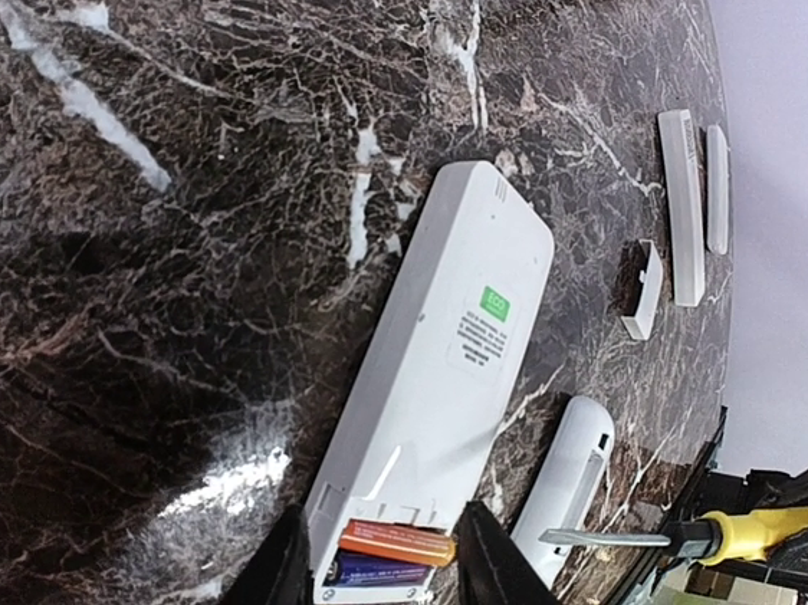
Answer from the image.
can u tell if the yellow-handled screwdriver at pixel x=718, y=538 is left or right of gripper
right
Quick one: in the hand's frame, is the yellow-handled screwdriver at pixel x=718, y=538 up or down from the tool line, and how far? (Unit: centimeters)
4.1 cm down
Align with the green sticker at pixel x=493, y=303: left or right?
right
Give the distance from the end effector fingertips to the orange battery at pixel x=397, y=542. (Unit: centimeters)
about 3.9 cm
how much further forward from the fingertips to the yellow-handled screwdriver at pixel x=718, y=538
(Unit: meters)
about 0.007 m
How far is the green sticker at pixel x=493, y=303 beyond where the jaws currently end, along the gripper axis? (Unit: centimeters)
about 6.5 cm
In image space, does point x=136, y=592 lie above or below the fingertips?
below
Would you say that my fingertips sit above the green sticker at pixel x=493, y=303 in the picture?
no
